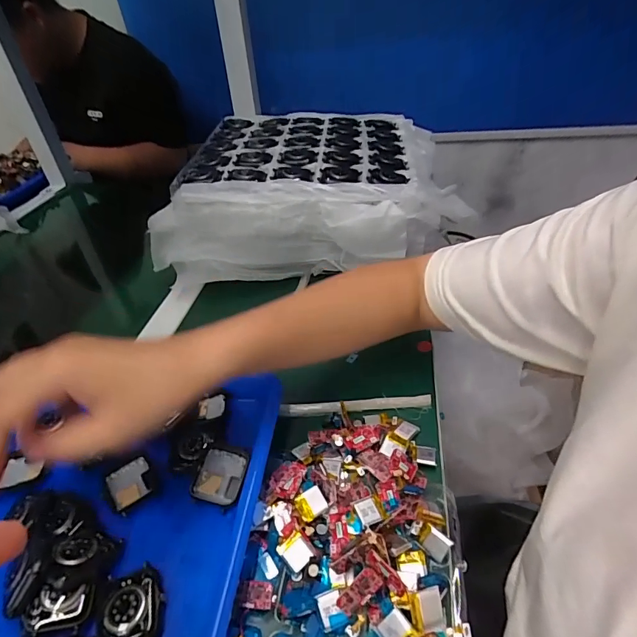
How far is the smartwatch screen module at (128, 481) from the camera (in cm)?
30.9
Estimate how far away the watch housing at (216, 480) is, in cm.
31.2
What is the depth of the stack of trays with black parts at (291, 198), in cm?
54.7
